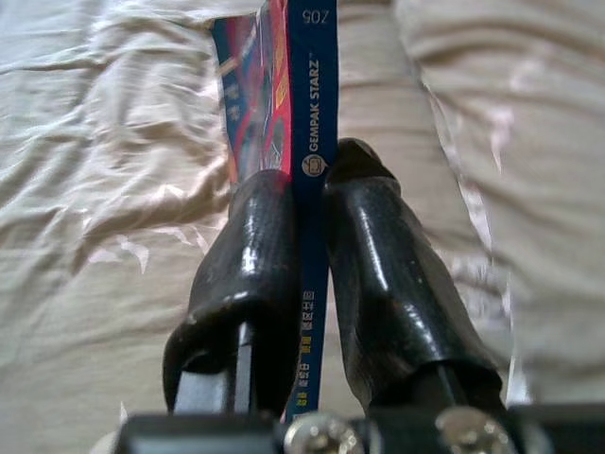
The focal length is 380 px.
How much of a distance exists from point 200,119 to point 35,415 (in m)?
0.33

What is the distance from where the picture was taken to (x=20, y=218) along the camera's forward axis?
1.222ft

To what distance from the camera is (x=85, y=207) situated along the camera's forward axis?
38.1cm

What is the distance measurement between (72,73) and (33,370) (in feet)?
1.22

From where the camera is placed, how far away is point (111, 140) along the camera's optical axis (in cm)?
42.9

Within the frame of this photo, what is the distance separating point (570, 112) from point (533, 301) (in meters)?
0.17

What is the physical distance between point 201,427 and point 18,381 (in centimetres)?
34.0

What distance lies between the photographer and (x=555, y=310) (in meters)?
0.27

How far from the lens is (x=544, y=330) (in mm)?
268

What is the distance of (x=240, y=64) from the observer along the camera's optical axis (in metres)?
0.15

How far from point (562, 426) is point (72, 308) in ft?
1.21

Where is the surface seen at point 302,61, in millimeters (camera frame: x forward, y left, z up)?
(74, 0, 32)

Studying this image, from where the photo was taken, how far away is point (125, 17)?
21.38 inches

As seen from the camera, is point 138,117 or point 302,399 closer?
point 302,399

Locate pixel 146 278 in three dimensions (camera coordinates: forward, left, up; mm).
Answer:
(346, 143, -51)

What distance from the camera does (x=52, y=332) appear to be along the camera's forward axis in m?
0.32

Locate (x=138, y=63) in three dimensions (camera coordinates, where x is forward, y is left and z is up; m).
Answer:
(0.495, 0.215, 0.211)

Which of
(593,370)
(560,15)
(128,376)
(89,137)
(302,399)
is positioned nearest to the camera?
(302,399)

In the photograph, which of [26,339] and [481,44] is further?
[481,44]

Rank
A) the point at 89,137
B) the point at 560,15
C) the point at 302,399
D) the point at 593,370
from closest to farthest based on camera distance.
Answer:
1. the point at 302,399
2. the point at 593,370
3. the point at 560,15
4. the point at 89,137

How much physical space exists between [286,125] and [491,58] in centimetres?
37.2

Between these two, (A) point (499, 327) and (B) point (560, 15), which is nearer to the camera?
(A) point (499, 327)

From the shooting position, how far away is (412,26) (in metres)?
0.46
